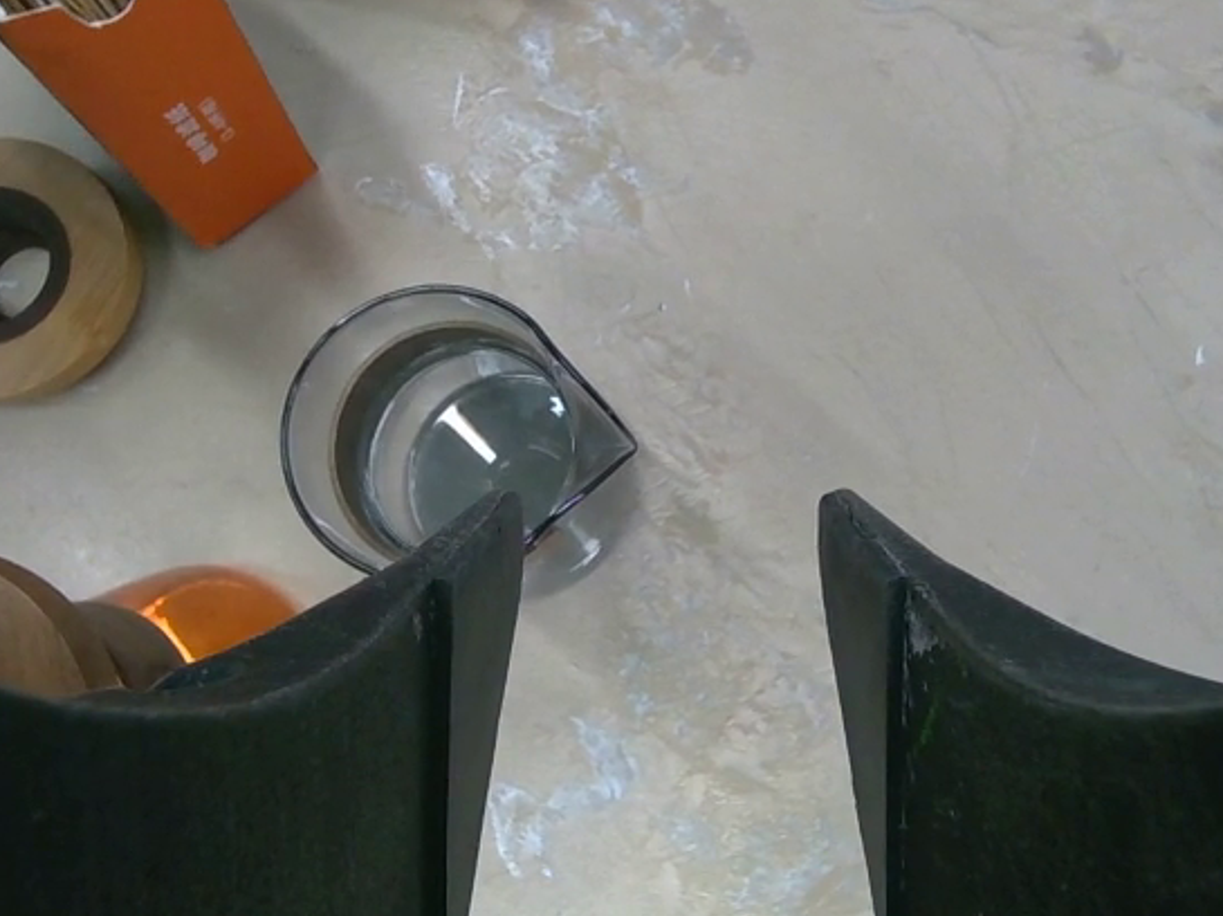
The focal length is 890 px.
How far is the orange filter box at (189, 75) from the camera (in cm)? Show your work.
True size ≈ 5.3 cm
Edges: (91, 132), (247, 43)
Apparent size = √((247 − 91)² + (132 − 43)²) = 180 px
Depth = focal length × true size ÷ apparent size = 890 × 5.3 ÷ 180 = 26.2 cm
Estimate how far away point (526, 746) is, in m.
0.320
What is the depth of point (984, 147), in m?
0.364
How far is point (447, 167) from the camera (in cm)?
35.6
